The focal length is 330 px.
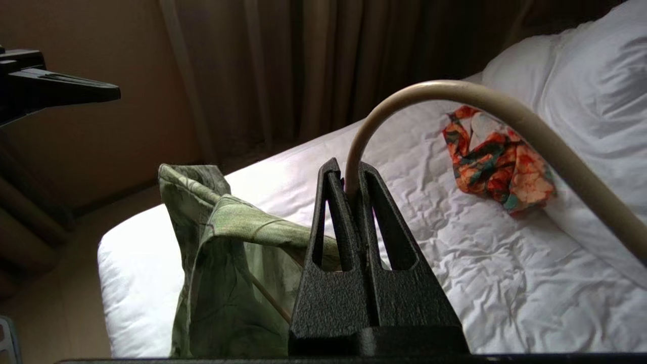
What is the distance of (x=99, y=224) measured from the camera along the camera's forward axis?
1.719 meters

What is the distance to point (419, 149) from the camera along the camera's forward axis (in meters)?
1.025

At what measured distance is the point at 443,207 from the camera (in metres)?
0.891

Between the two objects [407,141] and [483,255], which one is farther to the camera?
[407,141]

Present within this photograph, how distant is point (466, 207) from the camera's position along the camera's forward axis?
89.5cm

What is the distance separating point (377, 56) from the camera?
1.710m

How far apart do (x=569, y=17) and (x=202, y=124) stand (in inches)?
69.70

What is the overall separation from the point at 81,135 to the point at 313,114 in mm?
1122

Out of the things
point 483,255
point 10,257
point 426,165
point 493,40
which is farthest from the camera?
point 493,40

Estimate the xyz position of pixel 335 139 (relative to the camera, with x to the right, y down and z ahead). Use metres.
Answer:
(0.032, -0.141, 1.040)

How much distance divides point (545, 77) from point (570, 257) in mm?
549

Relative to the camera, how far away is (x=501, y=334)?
66.9 cm

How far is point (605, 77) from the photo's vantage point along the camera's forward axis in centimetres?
77.2

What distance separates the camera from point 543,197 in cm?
80.9

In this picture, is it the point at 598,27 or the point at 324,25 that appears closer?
the point at 598,27

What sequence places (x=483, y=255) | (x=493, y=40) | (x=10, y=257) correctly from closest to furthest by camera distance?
(x=483, y=255) → (x=10, y=257) → (x=493, y=40)

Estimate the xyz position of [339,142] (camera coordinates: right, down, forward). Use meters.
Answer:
(0.044, -0.128, 1.026)

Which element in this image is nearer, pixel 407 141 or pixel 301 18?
pixel 407 141

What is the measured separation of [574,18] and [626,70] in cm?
79.2

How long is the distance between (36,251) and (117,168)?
0.506 m

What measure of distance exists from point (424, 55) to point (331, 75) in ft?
2.005

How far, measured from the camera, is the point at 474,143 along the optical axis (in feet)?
3.266

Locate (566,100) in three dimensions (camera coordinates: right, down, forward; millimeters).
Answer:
(652, -224, 870)
